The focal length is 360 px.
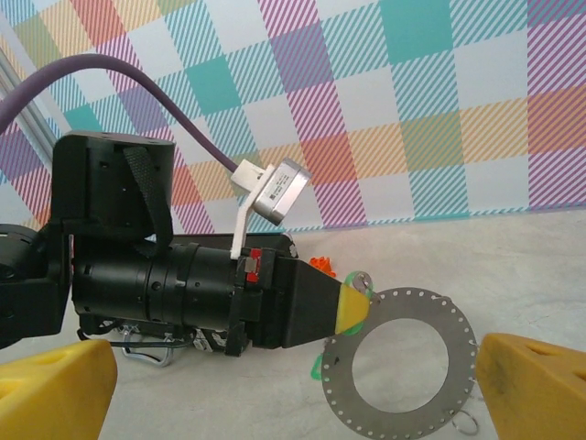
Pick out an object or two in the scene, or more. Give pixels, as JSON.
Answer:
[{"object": "large flat grey metal keyring", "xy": [458, 368]}]

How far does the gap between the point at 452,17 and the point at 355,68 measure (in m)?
0.145

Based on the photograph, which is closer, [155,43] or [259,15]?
[259,15]

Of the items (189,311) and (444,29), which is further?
(444,29)

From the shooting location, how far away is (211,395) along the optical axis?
1.400 ft

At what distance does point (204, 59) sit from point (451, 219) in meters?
0.507

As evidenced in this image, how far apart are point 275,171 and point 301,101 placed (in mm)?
406

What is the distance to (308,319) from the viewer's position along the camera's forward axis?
9.48 inches

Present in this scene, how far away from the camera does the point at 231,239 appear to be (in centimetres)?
61.4

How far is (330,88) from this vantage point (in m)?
0.586

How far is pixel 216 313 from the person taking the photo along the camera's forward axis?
0.234m

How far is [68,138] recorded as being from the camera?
7.98 inches

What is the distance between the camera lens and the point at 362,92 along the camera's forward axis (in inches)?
22.58

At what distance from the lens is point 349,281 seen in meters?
0.268

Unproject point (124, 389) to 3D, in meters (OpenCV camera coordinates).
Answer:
(-0.220, 0.226, 0.480)

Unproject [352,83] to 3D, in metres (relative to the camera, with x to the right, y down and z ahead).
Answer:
(0.102, -0.219, 0.571)

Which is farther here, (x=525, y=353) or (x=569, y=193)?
(x=569, y=193)

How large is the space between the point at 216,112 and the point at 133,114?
0.646 ft
